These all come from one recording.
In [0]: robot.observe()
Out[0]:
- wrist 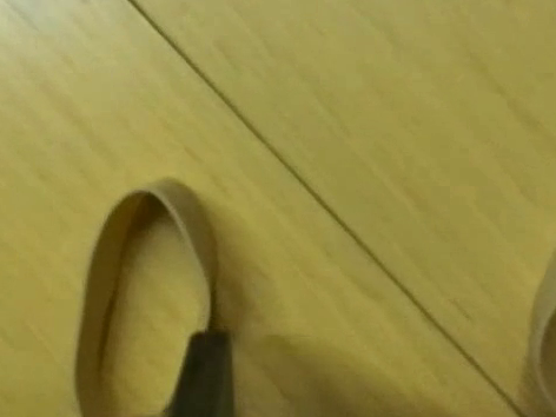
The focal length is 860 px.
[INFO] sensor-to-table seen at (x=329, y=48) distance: 16.6cm
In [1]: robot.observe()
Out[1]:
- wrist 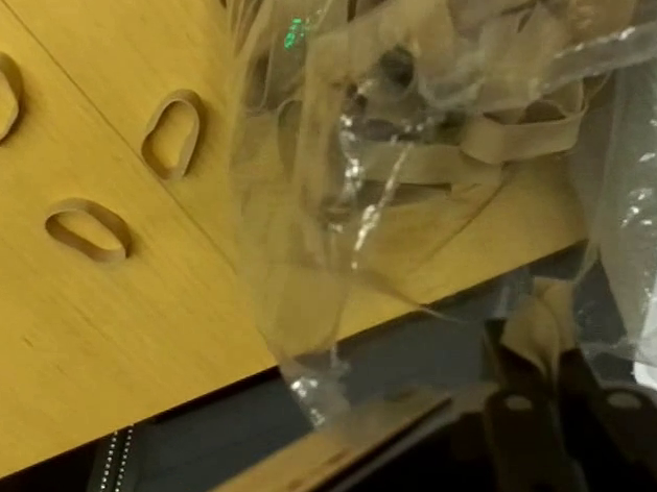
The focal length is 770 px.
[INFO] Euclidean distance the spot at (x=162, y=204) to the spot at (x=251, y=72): 22.0cm
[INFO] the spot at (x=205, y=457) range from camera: 60.0cm
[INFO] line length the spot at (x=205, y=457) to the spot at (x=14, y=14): 35.2cm
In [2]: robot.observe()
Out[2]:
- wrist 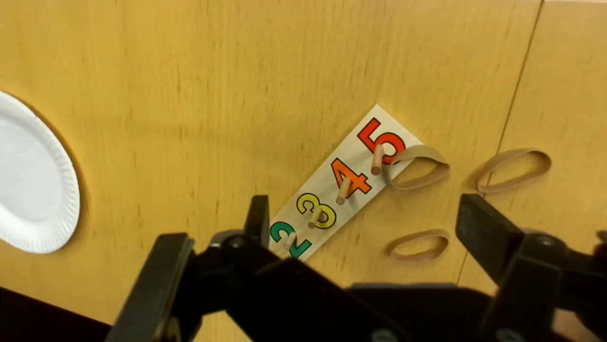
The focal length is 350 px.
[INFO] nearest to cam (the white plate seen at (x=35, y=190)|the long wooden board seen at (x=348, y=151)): The long wooden board
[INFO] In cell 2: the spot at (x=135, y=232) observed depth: 42.9cm
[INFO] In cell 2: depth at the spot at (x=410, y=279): 33.7cm
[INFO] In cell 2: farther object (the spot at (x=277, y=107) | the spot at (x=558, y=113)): The spot at (x=277, y=107)
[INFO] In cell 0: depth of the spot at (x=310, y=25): 16.7cm
